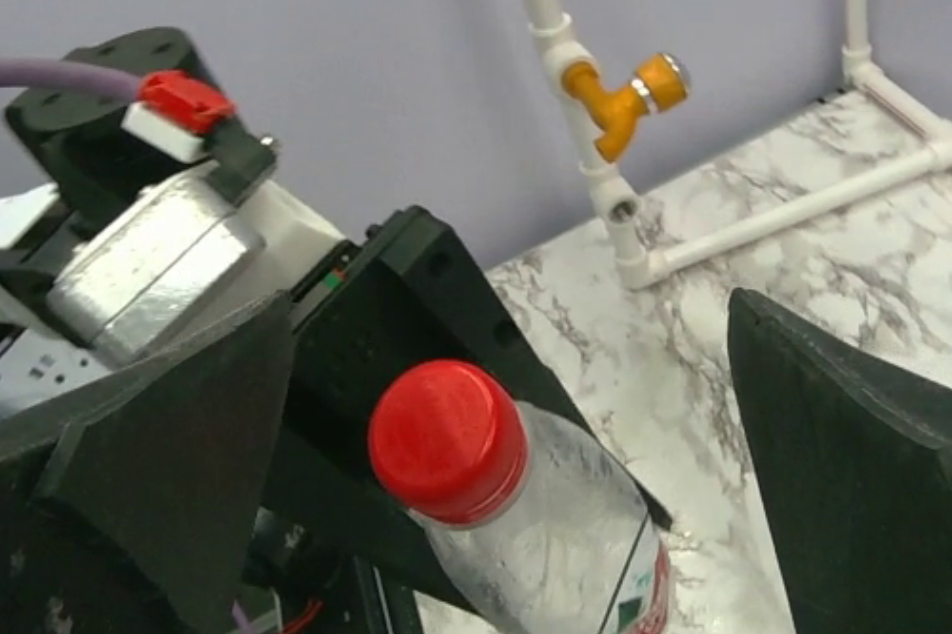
### Which way to the red cap located at (x=448, y=438) from the tool tip, left or right?
Left.

